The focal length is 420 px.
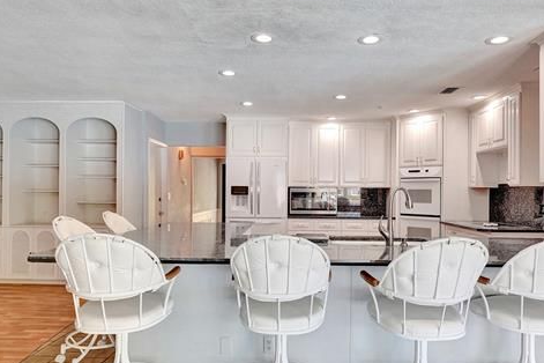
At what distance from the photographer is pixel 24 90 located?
186 inches

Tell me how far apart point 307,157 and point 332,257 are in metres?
3.93

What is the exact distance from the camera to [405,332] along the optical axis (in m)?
1.97

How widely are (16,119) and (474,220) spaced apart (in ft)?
19.3

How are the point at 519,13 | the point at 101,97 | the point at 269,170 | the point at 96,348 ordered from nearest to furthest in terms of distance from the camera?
1. the point at 519,13
2. the point at 96,348
3. the point at 101,97
4. the point at 269,170

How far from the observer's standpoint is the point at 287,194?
20.2 ft

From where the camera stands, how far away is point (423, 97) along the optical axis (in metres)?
4.65

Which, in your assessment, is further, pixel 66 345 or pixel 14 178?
pixel 14 178

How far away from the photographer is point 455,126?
17.1 ft

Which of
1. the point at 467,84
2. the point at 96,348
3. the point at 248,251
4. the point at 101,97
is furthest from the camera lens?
the point at 101,97

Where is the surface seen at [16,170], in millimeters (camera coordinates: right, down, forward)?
(-3281, -130, 5537)

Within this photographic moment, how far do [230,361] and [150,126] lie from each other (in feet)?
14.0

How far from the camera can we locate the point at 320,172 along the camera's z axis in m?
6.19

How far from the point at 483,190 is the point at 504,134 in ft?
3.50

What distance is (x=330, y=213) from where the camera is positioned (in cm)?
619

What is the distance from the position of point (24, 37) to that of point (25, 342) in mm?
2334

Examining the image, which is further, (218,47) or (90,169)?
(90,169)

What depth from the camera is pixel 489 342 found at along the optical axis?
8.28ft

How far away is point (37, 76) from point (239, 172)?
283 cm

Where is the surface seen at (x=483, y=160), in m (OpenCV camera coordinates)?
(2.55, -0.25, 4.91)

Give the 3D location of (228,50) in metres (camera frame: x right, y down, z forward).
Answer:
(-0.33, -0.99, 3.22)

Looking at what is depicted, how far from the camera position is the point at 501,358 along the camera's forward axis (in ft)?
8.25

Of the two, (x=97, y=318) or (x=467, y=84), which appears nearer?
(x=97, y=318)
